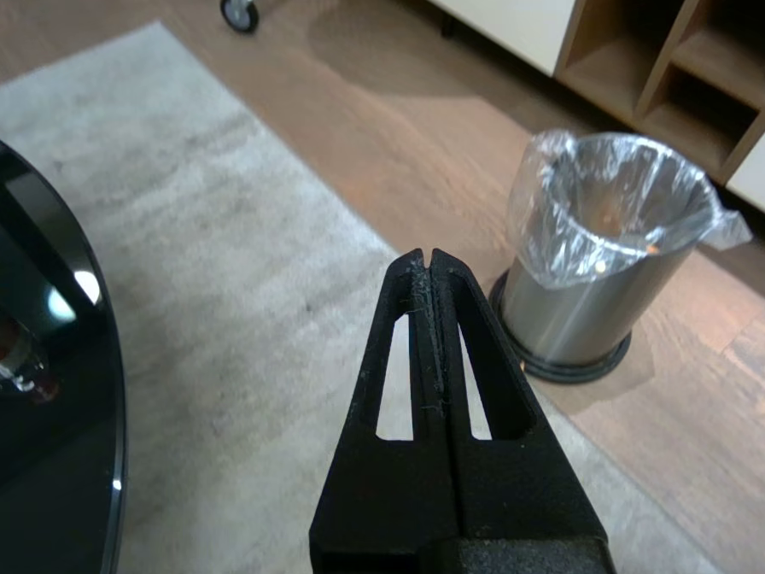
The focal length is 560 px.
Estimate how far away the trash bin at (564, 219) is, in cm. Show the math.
Actual size ≈ 24.2 cm
Opposite edges: (519, 171), (647, 306)
Size in pixels = √((647 - 519)² + (306 - 171)²) = 186 px
Depth = focal length × actual size / size in pixels = 560 × 24.2 / 186 = 72.9 cm
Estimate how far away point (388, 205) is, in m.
1.079
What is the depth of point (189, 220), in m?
1.046
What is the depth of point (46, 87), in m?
1.266
